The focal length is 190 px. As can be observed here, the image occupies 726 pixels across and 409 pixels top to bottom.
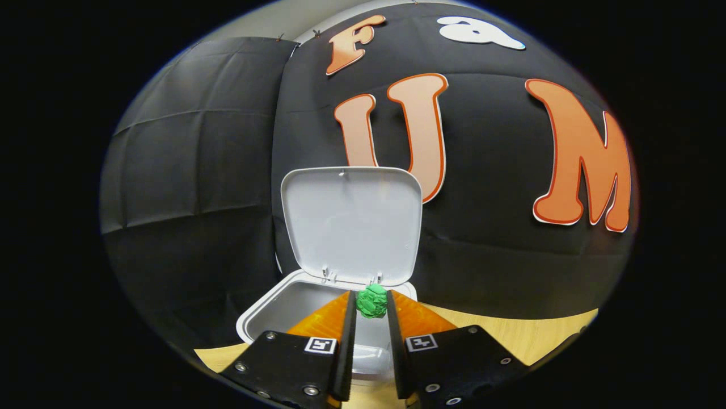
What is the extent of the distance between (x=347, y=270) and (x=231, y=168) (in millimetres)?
501

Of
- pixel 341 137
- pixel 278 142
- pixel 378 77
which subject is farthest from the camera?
pixel 278 142

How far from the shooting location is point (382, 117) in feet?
1.164

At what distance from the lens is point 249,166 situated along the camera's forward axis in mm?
527

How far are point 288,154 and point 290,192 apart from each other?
441mm

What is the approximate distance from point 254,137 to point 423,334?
0.735 meters

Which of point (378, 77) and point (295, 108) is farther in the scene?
point (295, 108)

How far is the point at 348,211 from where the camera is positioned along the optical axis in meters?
0.232

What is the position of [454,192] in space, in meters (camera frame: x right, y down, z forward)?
(0.174, -0.037, 0.317)

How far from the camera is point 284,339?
0.198ft

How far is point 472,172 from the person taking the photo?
0.284 meters

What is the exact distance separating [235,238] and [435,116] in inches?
27.41

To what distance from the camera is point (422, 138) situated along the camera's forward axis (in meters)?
0.311

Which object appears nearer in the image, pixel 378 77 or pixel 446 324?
pixel 446 324

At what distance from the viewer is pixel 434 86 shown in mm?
236

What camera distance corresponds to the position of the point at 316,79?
450 mm

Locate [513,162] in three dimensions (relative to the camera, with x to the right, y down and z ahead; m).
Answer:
(0.260, -0.092, 0.225)

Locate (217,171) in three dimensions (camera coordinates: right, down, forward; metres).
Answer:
(-0.480, -0.142, 0.446)

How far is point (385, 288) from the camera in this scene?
254mm

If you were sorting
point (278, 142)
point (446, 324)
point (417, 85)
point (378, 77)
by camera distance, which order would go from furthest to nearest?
point (278, 142), point (378, 77), point (417, 85), point (446, 324)

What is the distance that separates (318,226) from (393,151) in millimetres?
240

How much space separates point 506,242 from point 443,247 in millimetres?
143
